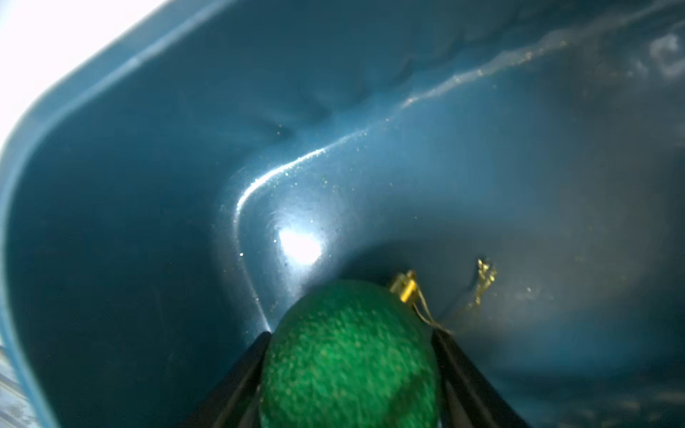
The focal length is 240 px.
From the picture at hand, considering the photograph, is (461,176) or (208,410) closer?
(208,410)

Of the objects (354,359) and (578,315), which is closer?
(354,359)

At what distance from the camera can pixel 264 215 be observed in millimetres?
114

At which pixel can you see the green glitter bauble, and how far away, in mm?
(348,356), 70 mm

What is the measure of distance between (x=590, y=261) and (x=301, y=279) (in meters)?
0.124

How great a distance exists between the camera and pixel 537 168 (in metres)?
0.095

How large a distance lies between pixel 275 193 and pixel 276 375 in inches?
2.67

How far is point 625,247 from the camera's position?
0.094m

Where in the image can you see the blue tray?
(111, 186)

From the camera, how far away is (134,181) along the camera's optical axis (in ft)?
0.242

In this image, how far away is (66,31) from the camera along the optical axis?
116 mm

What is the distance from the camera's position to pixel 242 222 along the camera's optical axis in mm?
116

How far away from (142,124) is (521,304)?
0.485 ft

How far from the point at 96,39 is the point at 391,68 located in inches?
5.58

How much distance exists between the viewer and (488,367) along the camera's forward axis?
11.0 cm

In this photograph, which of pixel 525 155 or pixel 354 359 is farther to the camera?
pixel 525 155

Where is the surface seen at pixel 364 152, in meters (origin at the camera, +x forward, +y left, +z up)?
(0.103, -0.007, 0.023)

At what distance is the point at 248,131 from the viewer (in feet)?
0.277

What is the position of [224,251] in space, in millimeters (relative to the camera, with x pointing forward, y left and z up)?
(116, 60, -19)
